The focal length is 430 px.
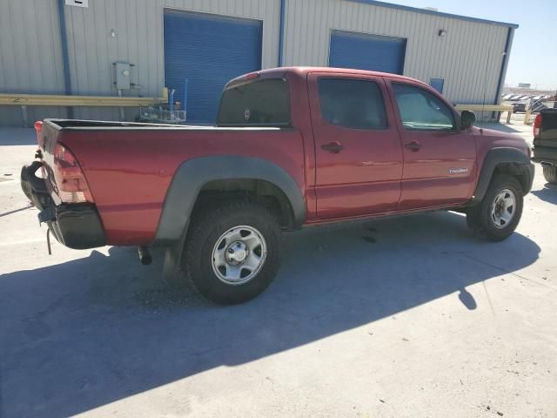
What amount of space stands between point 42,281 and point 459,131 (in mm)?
4362

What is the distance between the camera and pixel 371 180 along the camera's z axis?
157 inches

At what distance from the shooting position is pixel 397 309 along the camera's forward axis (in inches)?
135

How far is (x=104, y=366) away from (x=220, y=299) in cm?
98

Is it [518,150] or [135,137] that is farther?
[518,150]

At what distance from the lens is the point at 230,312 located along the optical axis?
130 inches

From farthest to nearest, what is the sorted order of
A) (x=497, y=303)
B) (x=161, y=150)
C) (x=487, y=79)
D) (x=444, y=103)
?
(x=487, y=79)
(x=444, y=103)
(x=497, y=303)
(x=161, y=150)

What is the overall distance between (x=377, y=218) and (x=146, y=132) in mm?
2410

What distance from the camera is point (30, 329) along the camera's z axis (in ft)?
9.70

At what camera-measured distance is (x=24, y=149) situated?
9.74 meters

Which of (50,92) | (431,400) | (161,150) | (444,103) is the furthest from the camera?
(50,92)

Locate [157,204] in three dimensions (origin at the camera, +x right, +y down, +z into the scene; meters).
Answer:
(-0.84, -0.03, 2.96)

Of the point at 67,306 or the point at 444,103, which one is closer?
the point at 67,306

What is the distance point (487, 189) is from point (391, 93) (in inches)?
72.1

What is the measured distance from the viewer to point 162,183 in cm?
293

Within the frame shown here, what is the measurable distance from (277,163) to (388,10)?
712 inches

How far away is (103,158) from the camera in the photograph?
2711mm

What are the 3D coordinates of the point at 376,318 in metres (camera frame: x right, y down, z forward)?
(0.76, 0.84, 3.29)

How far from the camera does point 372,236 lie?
5227 mm

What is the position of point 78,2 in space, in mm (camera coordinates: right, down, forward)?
(-6175, -6390, 13148)

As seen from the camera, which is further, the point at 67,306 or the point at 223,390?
the point at 67,306

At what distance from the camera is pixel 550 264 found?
4559mm

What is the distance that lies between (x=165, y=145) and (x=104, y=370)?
4.81ft
